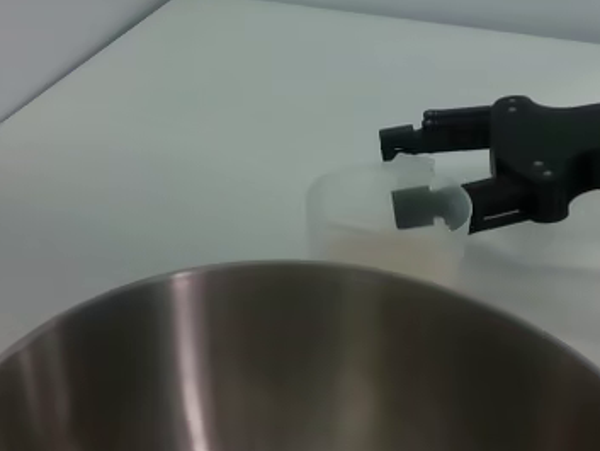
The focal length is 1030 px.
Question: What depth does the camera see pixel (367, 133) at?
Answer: 671 mm

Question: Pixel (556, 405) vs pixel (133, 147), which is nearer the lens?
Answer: Pixel (556, 405)

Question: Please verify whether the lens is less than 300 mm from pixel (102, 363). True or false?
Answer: False

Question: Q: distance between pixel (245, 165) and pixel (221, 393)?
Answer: 254 mm

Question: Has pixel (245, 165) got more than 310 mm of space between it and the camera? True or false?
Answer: True

